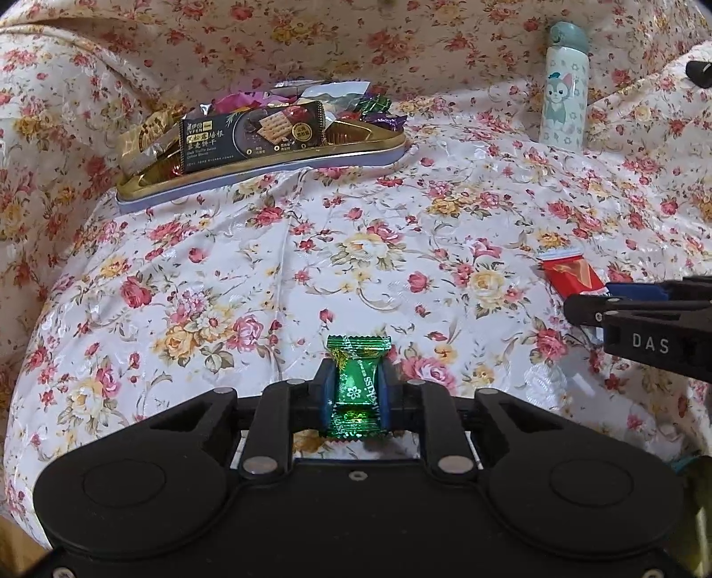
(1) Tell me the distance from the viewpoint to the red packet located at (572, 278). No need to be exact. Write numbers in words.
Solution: One hundred ninety-two millimetres.
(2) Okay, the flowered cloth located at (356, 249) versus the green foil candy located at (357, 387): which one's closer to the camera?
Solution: The green foil candy.
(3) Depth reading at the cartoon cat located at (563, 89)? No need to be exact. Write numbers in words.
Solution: Three hundred twelve millimetres.
